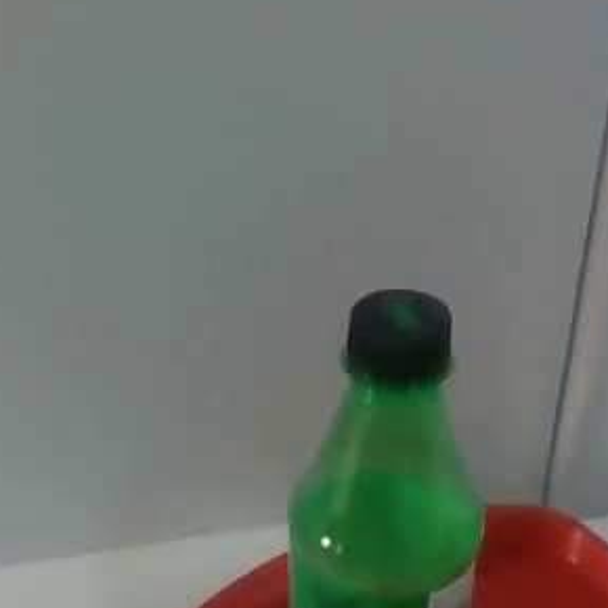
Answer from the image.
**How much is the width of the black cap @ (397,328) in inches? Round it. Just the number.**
1

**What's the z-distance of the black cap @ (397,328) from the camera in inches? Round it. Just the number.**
14

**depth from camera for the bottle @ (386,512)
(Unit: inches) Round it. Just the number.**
15

